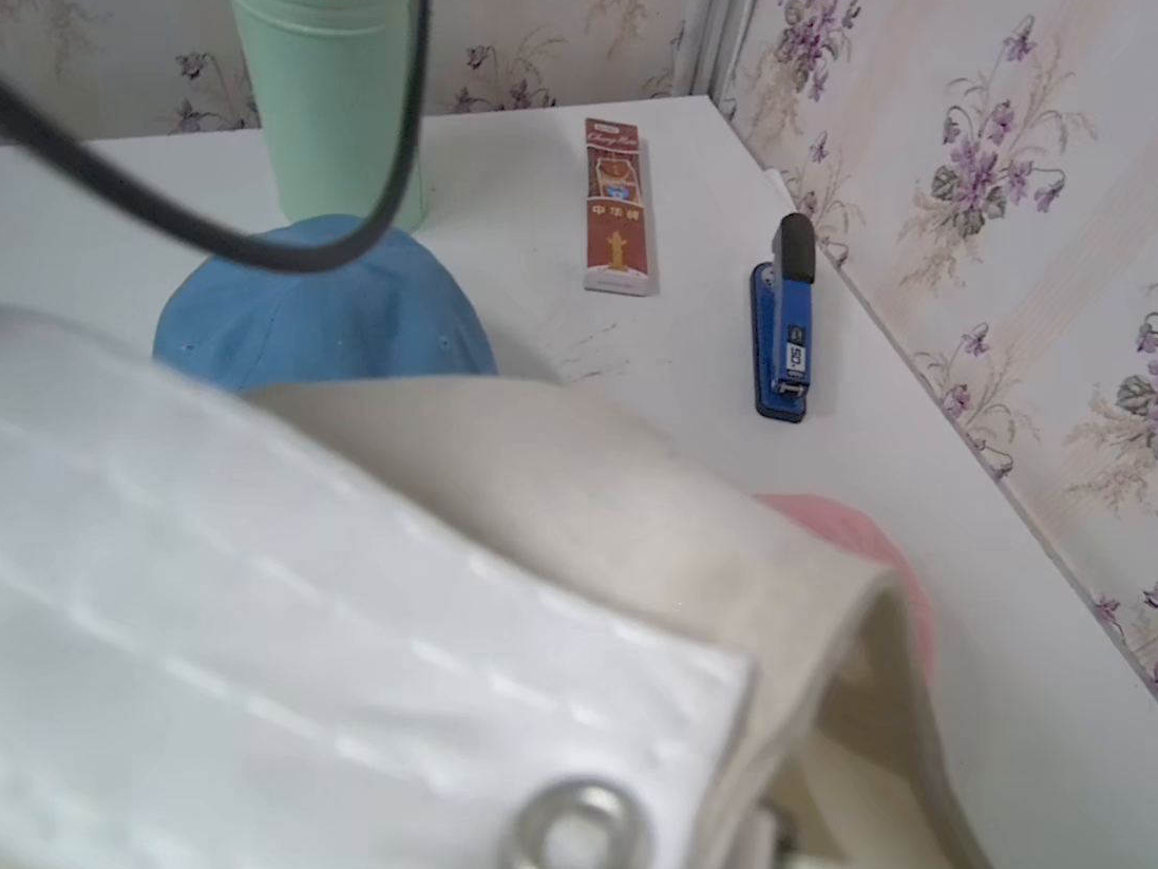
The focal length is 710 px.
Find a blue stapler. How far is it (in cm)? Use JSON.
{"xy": [782, 281], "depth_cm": 52.4}
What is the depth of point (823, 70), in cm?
63.4
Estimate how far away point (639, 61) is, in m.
0.719
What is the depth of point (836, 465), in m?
0.510
